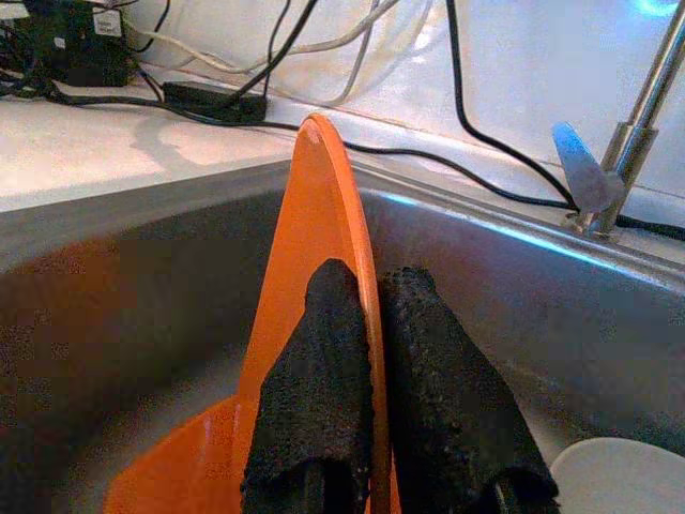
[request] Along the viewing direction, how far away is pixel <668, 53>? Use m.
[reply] Looks like 0.287 meters.
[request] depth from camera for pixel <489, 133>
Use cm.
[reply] Somewhere near 42.7 centimeters.
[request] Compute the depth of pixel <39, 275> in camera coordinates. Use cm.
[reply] Roughly 21.7 centimeters.
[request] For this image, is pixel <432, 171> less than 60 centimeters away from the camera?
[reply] yes
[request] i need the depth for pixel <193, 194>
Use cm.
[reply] It's roughly 31.2 centimeters from the lens.
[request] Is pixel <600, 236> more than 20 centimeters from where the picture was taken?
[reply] yes
